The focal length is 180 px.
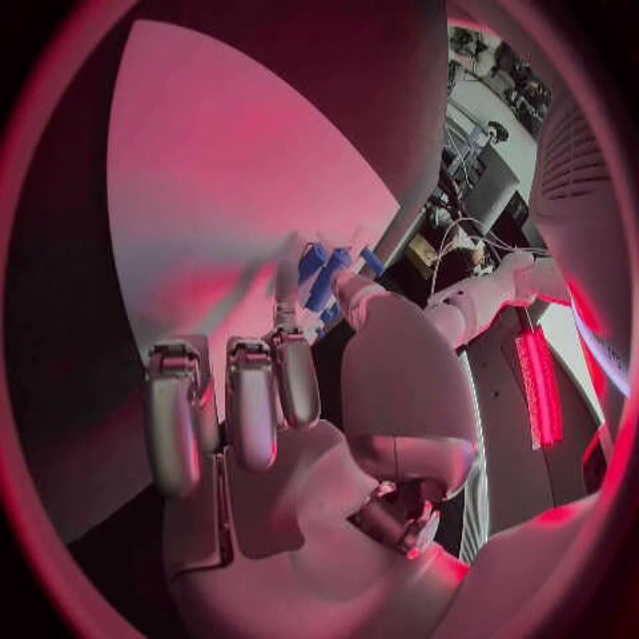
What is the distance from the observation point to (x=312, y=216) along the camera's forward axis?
132 millimetres

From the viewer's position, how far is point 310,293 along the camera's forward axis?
0.182 metres

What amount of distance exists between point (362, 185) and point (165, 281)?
0.569 ft

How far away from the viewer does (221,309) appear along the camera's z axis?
119 millimetres

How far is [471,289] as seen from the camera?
1.053 feet

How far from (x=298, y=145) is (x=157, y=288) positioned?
95 millimetres

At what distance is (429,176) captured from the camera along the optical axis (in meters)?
0.335

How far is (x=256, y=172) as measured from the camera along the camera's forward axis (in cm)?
7.5

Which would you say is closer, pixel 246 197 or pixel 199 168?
pixel 199 168

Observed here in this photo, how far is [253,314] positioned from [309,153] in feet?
0.378

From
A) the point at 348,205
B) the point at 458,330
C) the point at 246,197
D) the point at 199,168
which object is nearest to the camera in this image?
the point at 199,168

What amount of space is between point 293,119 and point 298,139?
1.1cm

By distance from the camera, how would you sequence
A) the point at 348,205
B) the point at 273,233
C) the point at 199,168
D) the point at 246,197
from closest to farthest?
the point at 199,168
the point at 246,197
the point at 273,233
the point at 348,205

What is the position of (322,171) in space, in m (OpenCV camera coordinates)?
(0.006, -0.081, 0.107)

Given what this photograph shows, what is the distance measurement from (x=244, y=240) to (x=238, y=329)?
0.076 meters

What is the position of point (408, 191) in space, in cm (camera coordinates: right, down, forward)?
(17.7, -19.5, 28.1)

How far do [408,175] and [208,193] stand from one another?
0.291 m

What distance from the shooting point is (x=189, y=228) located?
6.6 cm

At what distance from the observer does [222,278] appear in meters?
0.103

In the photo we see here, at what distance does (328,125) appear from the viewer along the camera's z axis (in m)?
0.083

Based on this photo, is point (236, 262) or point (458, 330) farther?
point (458, 330)

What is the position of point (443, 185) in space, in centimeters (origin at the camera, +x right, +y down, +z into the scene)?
(51.1, -42.3, 52.5)

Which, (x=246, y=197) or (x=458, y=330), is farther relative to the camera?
(x=458, y=330)
